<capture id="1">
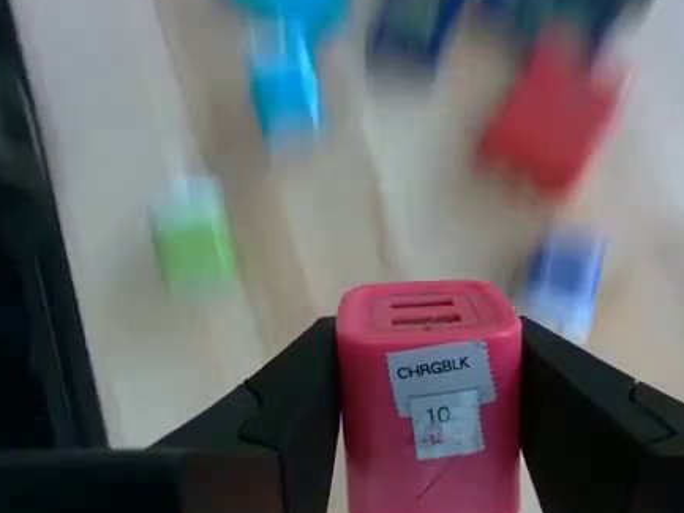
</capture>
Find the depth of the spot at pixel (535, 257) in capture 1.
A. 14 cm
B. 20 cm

B.

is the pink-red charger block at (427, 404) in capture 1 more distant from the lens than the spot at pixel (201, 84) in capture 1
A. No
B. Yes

A.

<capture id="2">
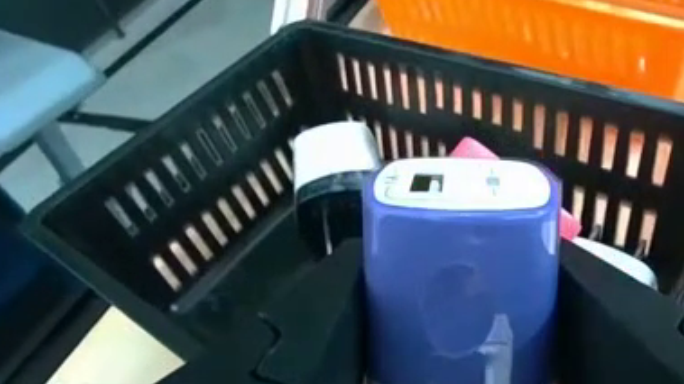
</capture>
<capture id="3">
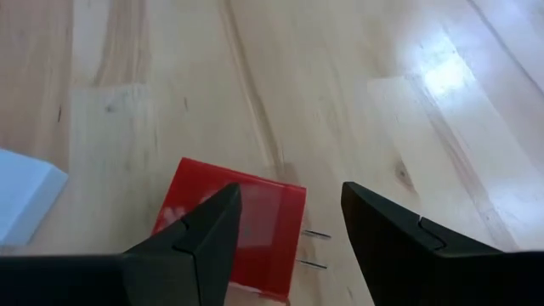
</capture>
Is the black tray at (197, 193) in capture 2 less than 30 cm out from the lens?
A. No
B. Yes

B.

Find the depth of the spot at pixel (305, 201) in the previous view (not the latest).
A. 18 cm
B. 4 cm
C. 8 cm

A.

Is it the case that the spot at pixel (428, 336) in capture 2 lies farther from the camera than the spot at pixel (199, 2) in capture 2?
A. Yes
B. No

B.

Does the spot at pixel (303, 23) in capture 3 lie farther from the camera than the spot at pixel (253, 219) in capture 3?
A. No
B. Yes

B.

